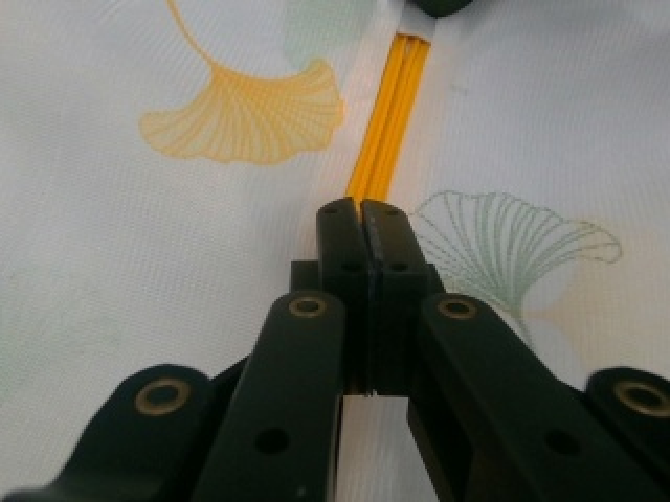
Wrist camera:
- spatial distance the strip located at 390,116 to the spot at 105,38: 0.078 metres
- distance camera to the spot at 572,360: 0.111 metres
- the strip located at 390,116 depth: 0.123 metres
